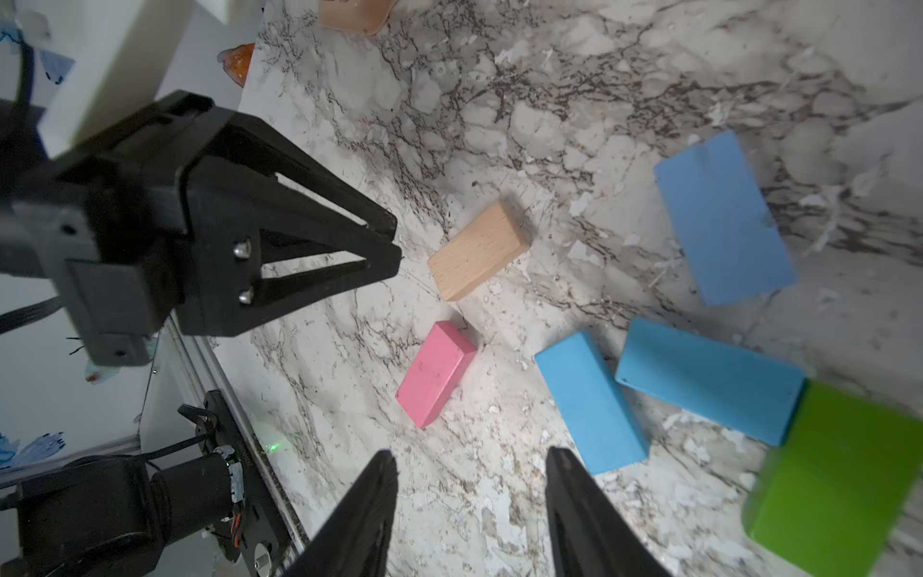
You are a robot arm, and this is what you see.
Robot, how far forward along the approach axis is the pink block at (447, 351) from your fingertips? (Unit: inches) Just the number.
3.8
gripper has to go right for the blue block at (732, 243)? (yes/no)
yes
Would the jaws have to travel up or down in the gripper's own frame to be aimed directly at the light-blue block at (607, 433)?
down
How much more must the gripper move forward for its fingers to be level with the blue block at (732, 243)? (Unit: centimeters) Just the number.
5.9
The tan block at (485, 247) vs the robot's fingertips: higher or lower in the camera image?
higher
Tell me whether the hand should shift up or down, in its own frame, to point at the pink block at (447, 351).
down
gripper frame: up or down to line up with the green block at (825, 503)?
down
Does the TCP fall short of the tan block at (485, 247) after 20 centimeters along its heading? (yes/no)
no
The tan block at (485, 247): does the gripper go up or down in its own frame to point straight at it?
up
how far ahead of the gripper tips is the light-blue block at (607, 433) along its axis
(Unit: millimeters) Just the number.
43
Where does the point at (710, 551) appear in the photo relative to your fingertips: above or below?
below
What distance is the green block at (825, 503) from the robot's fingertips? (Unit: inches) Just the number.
5.0
